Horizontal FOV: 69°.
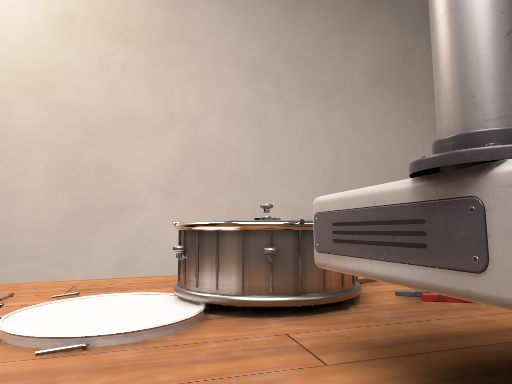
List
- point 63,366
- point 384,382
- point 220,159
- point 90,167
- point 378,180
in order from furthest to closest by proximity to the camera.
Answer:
1. point 378,180
2. point 220,159
3. point 90,167
4. point 63,366
5. point 384,382

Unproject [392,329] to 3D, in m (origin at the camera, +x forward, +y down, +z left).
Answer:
(0.520, 0.192, -0.190)

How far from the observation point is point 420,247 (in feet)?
0.81

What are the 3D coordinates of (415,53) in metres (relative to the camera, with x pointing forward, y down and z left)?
(2.477, -0.921, -1.061)

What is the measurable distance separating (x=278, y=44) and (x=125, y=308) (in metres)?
1.95

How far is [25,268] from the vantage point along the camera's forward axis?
68.60 inches

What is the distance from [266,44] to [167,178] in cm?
98.3

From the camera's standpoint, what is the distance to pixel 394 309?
64.4cm

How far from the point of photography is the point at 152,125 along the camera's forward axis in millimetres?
1966

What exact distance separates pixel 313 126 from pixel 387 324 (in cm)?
178.0

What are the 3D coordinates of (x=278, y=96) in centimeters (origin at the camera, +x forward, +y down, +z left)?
(217.8, -55.9, -13.2)

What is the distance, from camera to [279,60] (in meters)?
2.20

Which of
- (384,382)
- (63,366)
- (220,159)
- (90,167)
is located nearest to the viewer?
(384,382)

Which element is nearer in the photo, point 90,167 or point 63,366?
point 63,366

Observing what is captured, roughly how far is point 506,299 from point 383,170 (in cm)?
224.2

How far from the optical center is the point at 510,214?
0.613 ft

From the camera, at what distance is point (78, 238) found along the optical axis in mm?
1816

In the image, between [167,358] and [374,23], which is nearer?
[167,358]

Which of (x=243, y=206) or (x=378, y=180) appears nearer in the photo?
(x=243, y=206)

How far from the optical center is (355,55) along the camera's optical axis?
2.35 meters

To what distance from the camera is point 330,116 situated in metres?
2.26

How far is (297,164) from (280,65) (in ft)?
1.96

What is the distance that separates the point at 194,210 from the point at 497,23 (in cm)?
183.5
